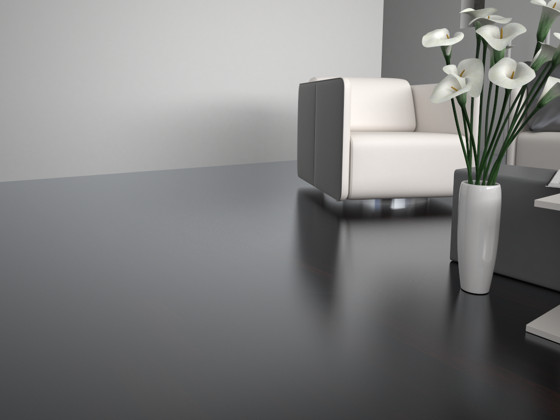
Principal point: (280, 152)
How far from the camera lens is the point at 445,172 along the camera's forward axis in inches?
96.7

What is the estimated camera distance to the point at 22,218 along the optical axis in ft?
7.08

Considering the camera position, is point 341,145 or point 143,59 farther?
point 143,59

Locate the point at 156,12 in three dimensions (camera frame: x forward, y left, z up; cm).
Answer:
(363, 93, 105)

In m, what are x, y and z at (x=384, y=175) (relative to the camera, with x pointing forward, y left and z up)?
(2.39, -0.52, -0.12)

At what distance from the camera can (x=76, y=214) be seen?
2.25 metres

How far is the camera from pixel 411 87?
3.11 meters

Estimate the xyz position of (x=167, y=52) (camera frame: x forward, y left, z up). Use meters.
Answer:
(3.71, 0.87, 0.77)

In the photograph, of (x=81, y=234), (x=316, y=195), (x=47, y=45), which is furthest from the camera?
(x=47, y=45)

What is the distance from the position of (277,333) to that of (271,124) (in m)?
3.32

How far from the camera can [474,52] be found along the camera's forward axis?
5.79 m

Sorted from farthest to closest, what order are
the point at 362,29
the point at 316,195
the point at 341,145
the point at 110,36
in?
1. the point at 362,29
2. the point at 110,36
3. the point at 316,195
4. the point at 341,145

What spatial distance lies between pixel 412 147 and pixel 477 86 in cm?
123

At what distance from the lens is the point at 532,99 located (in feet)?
3.79

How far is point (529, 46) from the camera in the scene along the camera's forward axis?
5.27 meters

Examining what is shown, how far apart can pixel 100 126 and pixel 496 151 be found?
440 centimetres

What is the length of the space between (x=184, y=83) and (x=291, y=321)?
2925mm

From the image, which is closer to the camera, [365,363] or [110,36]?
[365,363]

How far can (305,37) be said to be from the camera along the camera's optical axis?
4.50 meters

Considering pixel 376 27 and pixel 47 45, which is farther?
pixel 376 27

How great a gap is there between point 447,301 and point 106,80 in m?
2.89

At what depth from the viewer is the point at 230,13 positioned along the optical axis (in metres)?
4.01

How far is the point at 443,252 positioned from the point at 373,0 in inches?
150
